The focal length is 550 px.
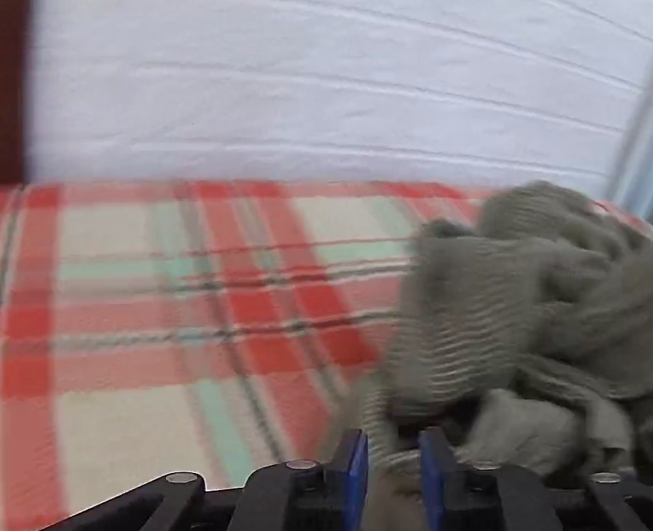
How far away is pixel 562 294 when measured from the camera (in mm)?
253

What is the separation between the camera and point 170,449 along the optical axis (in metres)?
0.262

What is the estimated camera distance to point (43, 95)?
45.2 cm

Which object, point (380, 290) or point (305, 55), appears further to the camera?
point (305, 55)

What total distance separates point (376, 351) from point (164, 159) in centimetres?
31.2

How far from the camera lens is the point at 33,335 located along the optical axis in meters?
0.308

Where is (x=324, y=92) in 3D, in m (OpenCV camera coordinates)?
(-0.005, -0.181, 0.557)

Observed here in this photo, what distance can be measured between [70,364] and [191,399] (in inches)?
3.07

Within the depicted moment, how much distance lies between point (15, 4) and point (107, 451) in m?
0.384

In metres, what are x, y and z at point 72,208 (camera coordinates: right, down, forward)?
(-0.220, -0.051, 0.435)

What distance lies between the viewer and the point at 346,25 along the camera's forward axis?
20.59 inches

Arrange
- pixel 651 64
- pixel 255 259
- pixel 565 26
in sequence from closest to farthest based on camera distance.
pixel 255 259 → pixel 565 26 → pixel 651 64

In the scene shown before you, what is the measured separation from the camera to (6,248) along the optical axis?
37.3cm

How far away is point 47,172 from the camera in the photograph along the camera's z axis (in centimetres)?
49.0

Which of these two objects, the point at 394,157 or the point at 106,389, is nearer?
the point at 106,389

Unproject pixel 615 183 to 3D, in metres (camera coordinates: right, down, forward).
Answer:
(0.453, -0.138, 0.775)

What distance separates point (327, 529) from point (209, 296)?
0.967 ft

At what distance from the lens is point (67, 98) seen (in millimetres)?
463

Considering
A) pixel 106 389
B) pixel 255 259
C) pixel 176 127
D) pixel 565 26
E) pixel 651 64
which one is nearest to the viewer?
pixel 106 389

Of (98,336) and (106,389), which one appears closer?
(106,389)

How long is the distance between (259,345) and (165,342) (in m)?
0.060

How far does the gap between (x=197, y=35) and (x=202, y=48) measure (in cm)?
1.5

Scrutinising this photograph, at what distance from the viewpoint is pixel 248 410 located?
295mm
